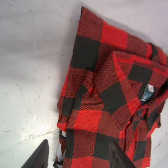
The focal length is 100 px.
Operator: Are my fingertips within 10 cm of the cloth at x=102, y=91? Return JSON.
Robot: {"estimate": true}
